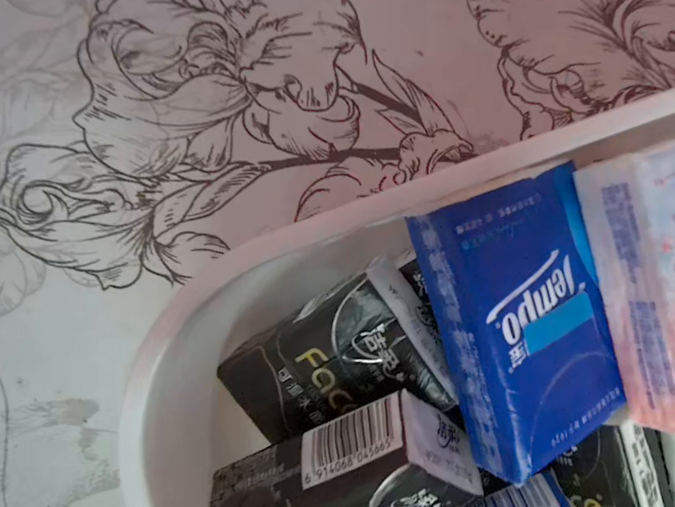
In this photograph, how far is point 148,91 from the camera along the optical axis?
19.8 centimetres

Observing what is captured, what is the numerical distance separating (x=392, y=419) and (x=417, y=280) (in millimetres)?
43

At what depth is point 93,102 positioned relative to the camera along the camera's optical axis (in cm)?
20.0

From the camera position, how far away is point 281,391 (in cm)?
17.2

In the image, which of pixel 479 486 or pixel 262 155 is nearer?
pixel 479 486

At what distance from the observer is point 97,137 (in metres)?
0.201

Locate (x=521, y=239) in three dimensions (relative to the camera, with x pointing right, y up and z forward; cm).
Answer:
(4.8, 0.3, 13.6)

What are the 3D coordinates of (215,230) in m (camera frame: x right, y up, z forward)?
(-0.039, 0.008, 0.201)

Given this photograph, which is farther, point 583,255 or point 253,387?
point 253,387

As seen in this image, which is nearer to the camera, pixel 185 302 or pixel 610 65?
pixel 185 302

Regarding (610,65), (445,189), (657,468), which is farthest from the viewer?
(610,65)

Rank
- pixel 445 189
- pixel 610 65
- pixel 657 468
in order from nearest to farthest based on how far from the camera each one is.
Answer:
pixel 445 189, pixel 657 468, pixel 610 65

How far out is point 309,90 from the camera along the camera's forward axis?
0.193 metres

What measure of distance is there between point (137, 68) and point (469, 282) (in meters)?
0.132

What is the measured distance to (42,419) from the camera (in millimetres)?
214

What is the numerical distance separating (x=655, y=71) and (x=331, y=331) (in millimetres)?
148

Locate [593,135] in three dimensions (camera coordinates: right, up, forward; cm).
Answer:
(6.4, 2.8, 12.5)

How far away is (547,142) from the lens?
0.127m

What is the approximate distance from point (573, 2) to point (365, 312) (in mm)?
130

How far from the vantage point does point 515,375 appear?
0.441 ft

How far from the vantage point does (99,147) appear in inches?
7.94

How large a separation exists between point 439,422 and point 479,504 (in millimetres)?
31

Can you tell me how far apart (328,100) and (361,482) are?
11.6 cm
